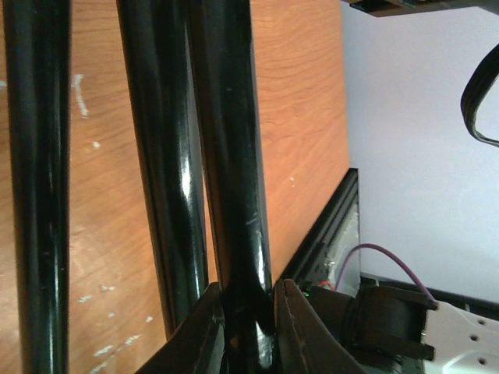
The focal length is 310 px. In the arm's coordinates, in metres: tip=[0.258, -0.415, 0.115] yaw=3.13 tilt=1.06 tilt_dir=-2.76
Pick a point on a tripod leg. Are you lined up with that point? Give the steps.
Tripod leg: pixel (153, 23)
Where the gripper would land, going straight down: (73, 249)
Gap right in the image ~ -0.034 m, ignoring height (the point only appears right of the landing spot because of the viewpoint)
Gap up in the image ~ 0.072 m
Image right, in the arm's axes = (cos(yaw), sin(yaw)) = (cos(3.13), sin(3.13)) = (-1.000, 0.012)
Image up, in the arm's axes = (-sin(yaw), cos(yaw)) = (-0.012, -1.000)
Move = gap right * image right + gap up * image up = -0.034 * (-1.000, 0.012) + 0.072 * (-0.012, -1.000) = (0.033, -0.072) m
Goal = tip + move = (0.258, -0.415) + (0.033, -0.072) = (0.291, -0.487) m
Length of the move = sqrt(0.033**2 + (-0.072)**2) = 0.079 m
Lined up (within 0.02 m)? 0.079 >= 0.02, so no
